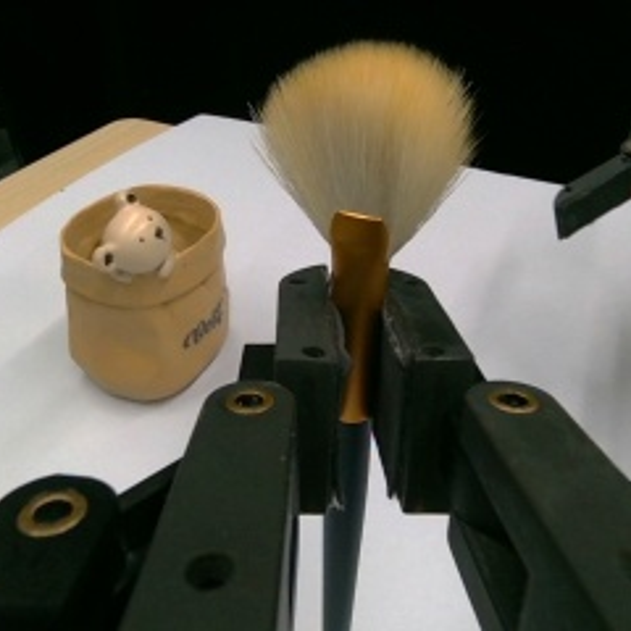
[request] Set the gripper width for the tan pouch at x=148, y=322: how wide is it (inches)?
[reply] 2.8 in
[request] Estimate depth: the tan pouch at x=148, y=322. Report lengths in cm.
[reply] 25.2 cm
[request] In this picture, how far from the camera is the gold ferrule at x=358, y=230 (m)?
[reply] 0.095 m
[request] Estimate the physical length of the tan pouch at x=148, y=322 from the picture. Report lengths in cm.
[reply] 10.6 cm
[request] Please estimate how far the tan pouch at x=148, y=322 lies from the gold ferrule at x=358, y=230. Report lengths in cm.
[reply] 17.7 cm
